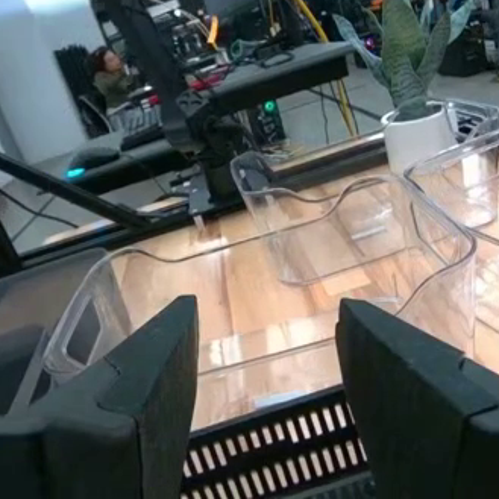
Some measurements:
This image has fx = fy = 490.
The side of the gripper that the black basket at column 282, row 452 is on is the right.
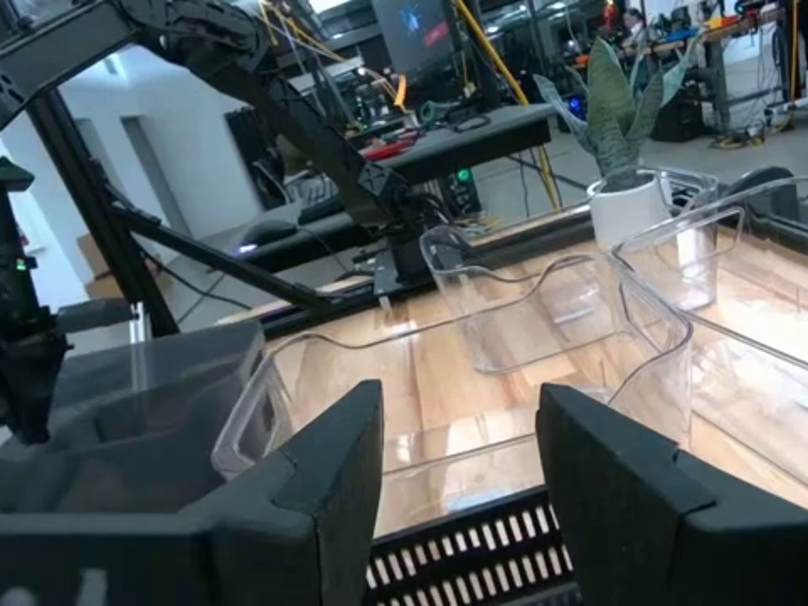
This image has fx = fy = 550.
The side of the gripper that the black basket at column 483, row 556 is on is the right.
